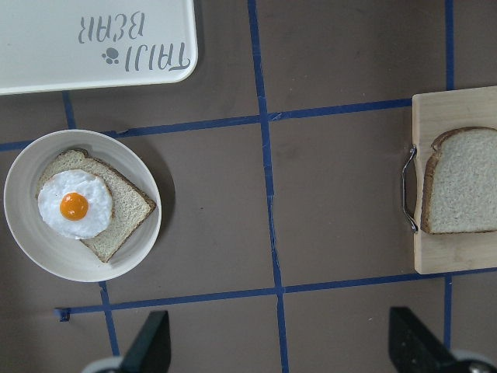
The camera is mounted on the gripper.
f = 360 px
Is the bread at (460, 188) on the left or right of the gripper as seen in the photo? Reply in plain English. Right, that's it.
How far above or below the gripper's pointing line is the bread at (460, 188) in the wrist camera image? A rough figure will do. Reply in plain English. That's 3 cm up, gripper frame.
How far forward must the end effector still travel before its fingertips draw even with the bread at (460, 188)? A rough figure will do. Reply in plain English. 30 cm in the pointing direction.
